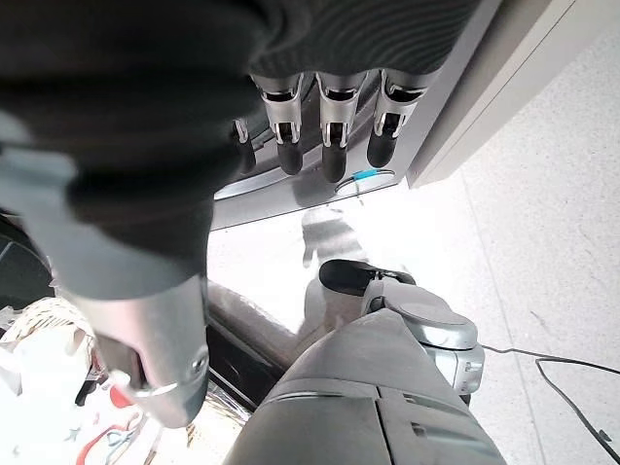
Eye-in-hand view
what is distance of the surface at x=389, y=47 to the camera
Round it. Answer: Close to 0.07 metres.
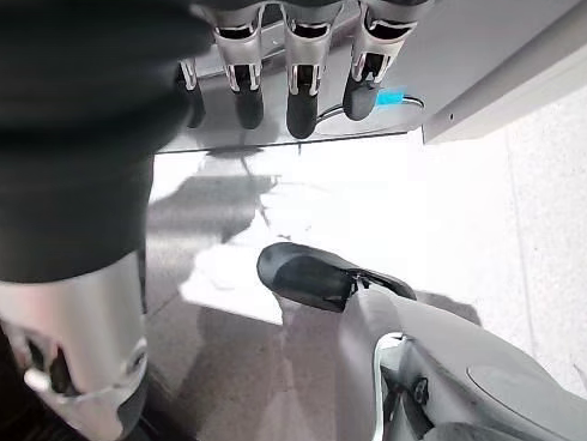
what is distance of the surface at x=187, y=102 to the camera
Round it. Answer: Close to 0.06 metres.
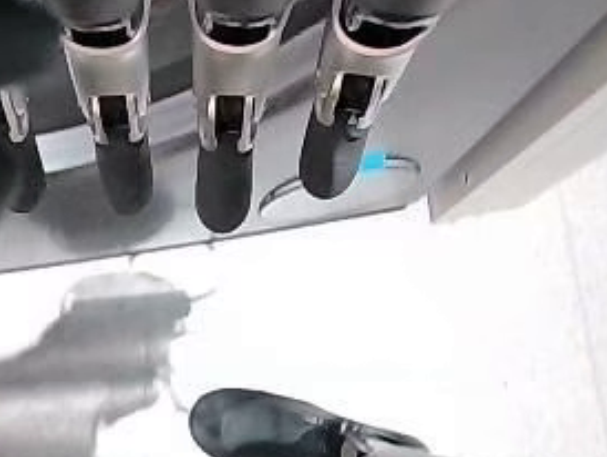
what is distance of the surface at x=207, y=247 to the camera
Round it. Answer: Close to 0.60 metres.
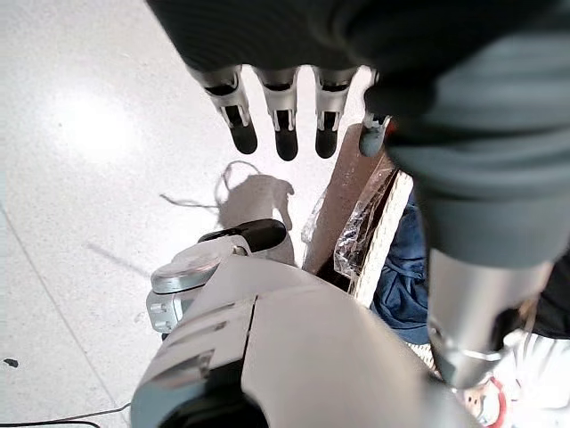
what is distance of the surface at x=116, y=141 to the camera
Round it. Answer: Close to 0.58 metres.
